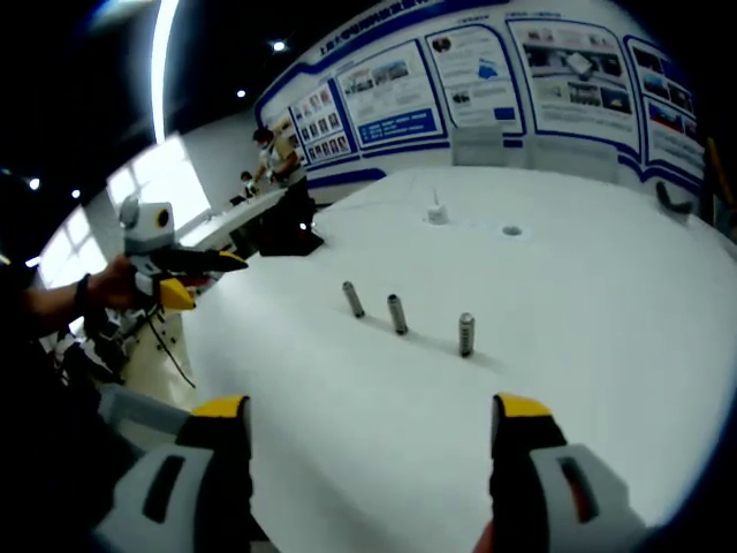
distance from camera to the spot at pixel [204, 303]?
The camera is 22.1in from the spot at pixel [204, 303].

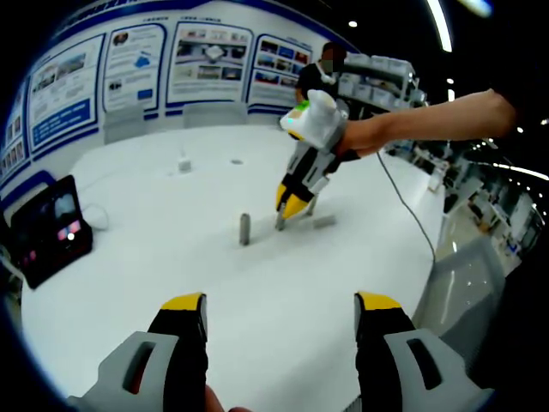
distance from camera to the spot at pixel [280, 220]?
The camera is 12.6in from the spot at pixel [280, 220].

